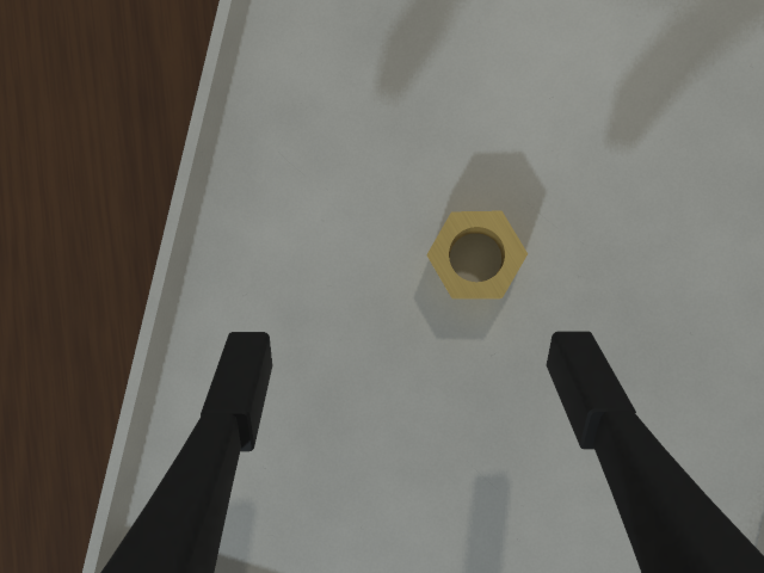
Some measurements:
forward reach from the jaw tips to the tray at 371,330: 4.5 cm
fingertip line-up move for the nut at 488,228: 2.6 cm right, 0.9 cm up
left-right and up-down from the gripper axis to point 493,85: 3.1 cm right, 4.2 cm up
